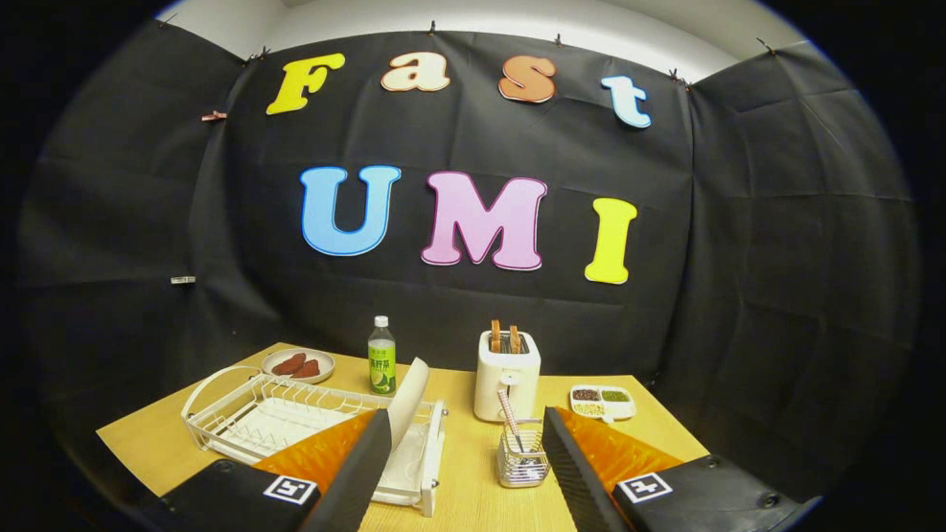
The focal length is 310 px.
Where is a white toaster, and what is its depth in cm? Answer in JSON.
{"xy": [509, 371], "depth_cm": 55.6}
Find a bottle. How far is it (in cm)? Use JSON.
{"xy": [381, 344], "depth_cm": 63.4}
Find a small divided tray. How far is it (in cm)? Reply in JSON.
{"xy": [603, 402], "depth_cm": 63.4}
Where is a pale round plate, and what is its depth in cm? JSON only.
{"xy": [279, 357], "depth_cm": 73.8}
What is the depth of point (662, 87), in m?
0.854
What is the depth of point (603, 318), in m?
0.942
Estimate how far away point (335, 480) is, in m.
0.075
